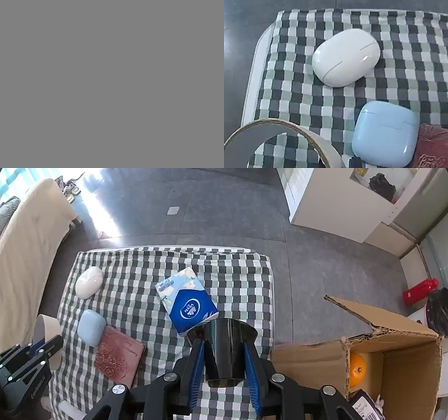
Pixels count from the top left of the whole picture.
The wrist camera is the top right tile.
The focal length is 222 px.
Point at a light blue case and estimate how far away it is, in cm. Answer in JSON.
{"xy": [385, 134], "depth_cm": 16.0}
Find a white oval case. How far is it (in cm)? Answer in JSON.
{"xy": [346, 58], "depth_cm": 18.2}
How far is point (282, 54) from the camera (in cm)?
20.5
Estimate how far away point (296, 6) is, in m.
0.917
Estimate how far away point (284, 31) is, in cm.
21.4
